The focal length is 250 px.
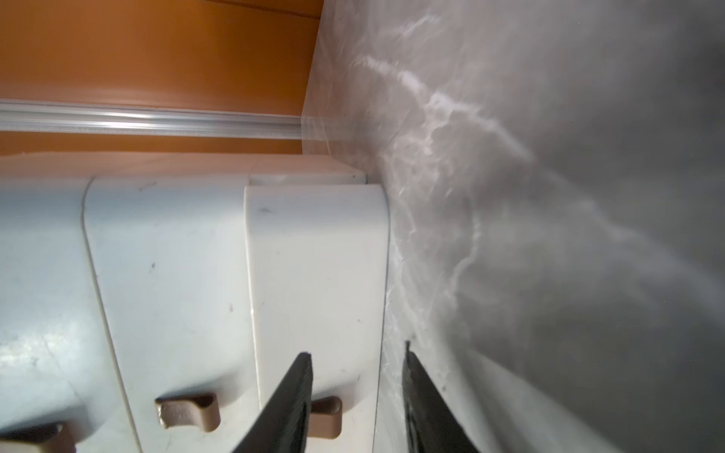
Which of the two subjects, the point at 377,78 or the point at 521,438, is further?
the point at 377,78

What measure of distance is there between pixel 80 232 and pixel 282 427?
0.414 feet

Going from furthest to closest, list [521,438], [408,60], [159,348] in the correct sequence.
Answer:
[159,348] → [408,60] → [521,438]

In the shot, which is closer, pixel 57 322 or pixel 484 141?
pixel 484 141

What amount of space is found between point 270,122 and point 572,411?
2.331 ft

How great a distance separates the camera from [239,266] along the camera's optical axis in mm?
138

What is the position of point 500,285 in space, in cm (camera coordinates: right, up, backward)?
(4.1, -1.7, -7.1)

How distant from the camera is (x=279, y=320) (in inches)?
5.51

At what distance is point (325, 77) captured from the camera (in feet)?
0.979

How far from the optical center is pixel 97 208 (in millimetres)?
117

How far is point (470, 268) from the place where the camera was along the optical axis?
8.2 centimetres

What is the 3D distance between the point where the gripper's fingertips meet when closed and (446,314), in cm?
3.9

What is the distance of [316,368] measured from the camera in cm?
15.5

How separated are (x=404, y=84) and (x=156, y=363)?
184 millimetres

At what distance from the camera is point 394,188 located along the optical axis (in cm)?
13.4

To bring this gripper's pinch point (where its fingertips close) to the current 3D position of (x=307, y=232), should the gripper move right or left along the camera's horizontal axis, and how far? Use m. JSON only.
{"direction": "left", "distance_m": 0.025}

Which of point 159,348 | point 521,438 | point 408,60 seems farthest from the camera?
point 159,348

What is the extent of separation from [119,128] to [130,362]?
25.62 inches

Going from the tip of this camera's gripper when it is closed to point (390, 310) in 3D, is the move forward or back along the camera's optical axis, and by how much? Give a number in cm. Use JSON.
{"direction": "forward", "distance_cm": 5.1}

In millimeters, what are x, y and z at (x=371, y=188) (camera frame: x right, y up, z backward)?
(10, 18, -148)

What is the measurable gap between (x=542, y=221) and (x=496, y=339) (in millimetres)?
35

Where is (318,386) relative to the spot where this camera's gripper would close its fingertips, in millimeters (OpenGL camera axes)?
(-24, -46, -64)

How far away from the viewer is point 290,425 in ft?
0.222

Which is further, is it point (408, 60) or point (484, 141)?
point (408, 60)

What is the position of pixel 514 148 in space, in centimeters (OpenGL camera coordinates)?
(4.1, 1.7, -6.5)

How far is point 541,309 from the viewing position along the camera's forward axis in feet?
0.198

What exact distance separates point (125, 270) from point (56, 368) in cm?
5.9
